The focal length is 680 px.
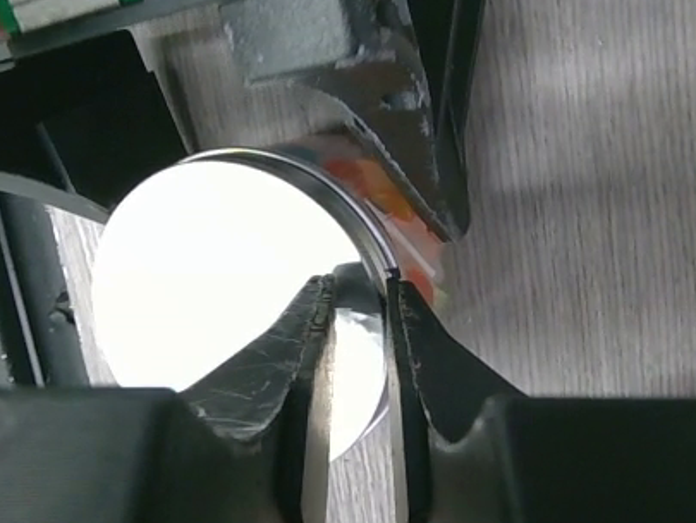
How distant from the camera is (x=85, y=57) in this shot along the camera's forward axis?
0.189m

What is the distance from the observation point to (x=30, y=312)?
303mm

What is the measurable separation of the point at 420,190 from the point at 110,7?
3.49 inches

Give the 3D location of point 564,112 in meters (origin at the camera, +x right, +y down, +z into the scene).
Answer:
(0.061, -0.042, 0.185)

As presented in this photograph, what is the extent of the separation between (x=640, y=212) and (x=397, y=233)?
0.075 meters

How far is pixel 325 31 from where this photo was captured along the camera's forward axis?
88 millimetres

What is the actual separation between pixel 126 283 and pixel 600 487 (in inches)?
6.13

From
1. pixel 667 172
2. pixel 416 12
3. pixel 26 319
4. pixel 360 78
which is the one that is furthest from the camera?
pixel 26 319

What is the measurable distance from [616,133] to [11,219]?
244mm

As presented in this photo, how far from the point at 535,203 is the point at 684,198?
40 mm

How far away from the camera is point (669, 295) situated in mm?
189

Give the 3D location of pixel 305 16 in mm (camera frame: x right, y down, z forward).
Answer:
(-6, -33, 88)

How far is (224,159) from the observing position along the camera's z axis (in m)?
0.156

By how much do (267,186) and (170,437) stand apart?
0.376ft

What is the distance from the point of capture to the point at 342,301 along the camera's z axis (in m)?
0.153

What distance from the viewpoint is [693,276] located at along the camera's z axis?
185 millimetres

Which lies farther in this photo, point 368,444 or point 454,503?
point 368,444

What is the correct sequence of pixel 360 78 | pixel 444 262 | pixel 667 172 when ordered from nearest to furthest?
pixel 360 78, pixel 667 172, pixel 444 262

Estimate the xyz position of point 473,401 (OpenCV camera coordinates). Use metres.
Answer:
(0.015, 0.017, 0.081)

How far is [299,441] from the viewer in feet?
0.266

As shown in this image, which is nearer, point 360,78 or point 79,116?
point 360,78

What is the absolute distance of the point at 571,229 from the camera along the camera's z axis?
0.635ft

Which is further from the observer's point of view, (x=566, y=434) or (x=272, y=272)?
(x=272, y=272)
